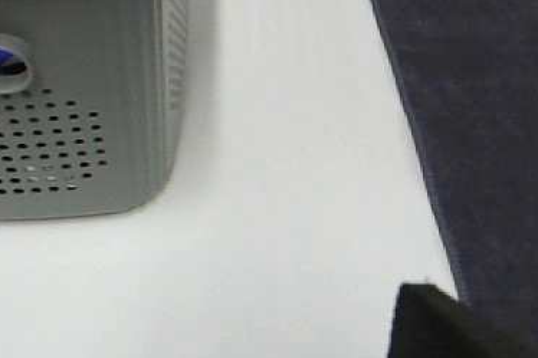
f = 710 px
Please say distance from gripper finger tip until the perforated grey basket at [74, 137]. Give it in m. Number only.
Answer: 0.266
